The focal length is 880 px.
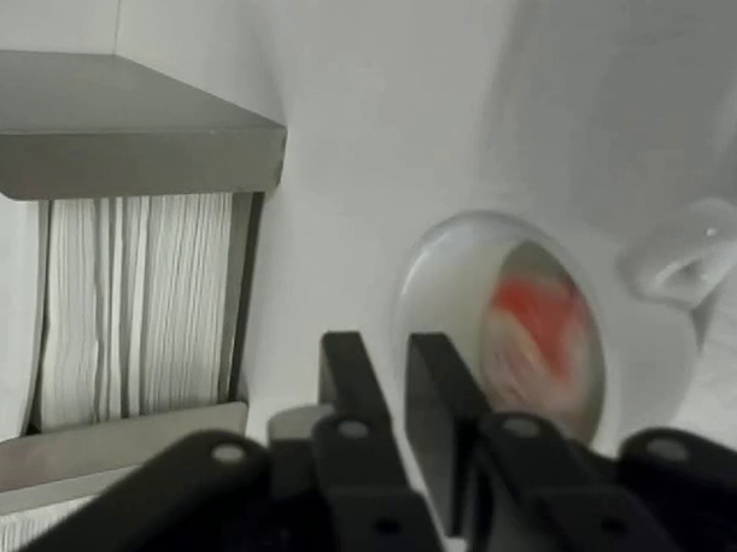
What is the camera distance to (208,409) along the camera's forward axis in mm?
357

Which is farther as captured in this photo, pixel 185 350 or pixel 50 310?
pixel 185 350

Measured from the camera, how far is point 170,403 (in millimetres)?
353

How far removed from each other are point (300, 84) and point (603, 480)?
0.734ft

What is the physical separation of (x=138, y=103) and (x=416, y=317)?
17.7cm

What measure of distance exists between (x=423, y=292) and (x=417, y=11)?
106 mm

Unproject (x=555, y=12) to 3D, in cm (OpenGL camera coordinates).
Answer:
(4.6, 6.6, -23.2)

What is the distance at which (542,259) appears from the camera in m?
0.187

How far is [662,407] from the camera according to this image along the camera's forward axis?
188 millimetres

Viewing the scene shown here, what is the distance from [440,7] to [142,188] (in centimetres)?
11.5

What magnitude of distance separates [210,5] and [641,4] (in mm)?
204

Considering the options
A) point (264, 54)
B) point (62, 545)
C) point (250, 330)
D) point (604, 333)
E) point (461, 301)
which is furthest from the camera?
point (250, 330)

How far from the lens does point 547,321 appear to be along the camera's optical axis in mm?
194

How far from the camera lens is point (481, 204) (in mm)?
257

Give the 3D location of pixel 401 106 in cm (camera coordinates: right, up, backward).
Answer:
(0.9, 5.2, -27.9)

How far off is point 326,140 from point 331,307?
0.193ft

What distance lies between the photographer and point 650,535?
103 millimetres

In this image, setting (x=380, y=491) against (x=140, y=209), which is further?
(x=140, y=209)

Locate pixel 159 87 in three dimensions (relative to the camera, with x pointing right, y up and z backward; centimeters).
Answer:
(-8.9, 8.1, -37.0)

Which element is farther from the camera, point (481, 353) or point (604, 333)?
point (481, 353)

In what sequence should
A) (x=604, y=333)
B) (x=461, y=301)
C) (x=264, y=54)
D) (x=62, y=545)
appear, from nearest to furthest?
(x=62, y=545), (x=604, y=333), (x=461, y=301), (x=264, y=54)

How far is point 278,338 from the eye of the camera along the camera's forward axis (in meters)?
0.343

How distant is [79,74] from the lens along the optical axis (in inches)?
14.82
